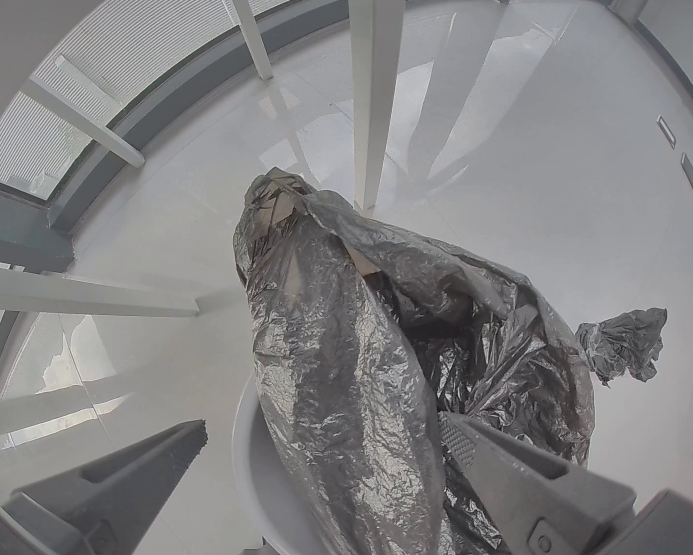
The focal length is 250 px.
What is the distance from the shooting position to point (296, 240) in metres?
0.118

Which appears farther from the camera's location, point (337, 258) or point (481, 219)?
point (481, 219)

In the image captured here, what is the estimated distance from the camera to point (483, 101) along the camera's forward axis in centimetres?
41.3

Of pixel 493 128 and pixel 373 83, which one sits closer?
pixel 373 83

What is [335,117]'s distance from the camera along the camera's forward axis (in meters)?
0.411

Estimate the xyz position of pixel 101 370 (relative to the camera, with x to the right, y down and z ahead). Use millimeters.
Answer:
(-509, 188, 354)

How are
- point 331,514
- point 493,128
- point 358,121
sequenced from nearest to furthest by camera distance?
1. point 331,514
2. point 358,121
3. point 493,128

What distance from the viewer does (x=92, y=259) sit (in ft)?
1.274

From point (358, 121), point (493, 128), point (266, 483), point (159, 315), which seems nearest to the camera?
point (266, 483)

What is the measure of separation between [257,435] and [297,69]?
0.612 meters

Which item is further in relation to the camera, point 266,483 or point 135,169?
point 135,169

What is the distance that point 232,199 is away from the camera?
394mm

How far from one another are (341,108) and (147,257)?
1.487ft

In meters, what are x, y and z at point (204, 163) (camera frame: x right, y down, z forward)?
(-0.259, -0.220, 0.407)

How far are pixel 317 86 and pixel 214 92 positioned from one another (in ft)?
0.751

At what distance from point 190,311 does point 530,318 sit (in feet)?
1.370

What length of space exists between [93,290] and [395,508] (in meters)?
0.312

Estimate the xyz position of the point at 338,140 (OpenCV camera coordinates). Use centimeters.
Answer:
(-0.8, -23.4, 40.3)

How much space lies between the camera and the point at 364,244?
0.108 m

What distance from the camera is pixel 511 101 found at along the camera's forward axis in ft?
1.358

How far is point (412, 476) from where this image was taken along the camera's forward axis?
0.085m

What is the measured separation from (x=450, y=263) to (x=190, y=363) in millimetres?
423

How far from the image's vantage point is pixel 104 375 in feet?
1.157
